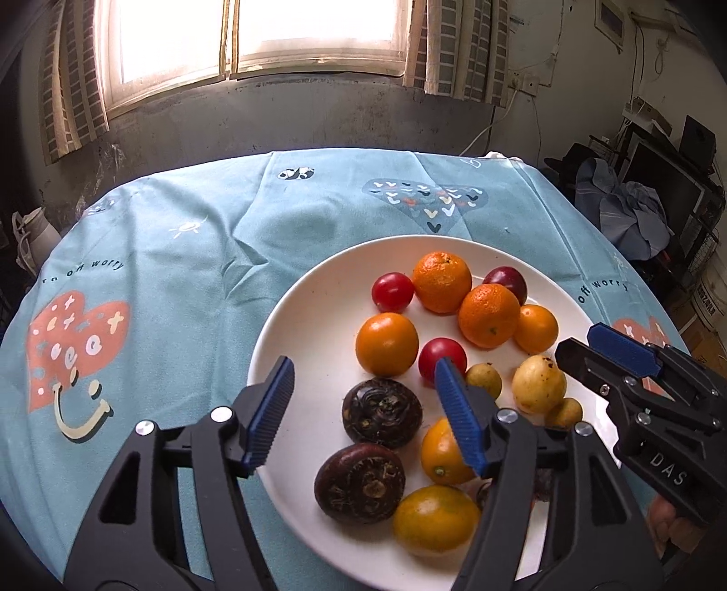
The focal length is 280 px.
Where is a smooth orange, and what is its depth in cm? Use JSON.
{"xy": [440, 277], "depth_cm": 19.1}
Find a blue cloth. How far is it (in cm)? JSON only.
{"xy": [157, 294], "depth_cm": 18.8}
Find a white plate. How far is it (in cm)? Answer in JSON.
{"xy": [314, 325], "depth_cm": 17.6}
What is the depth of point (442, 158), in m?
0.45
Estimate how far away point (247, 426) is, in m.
0.07
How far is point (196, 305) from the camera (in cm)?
19.0
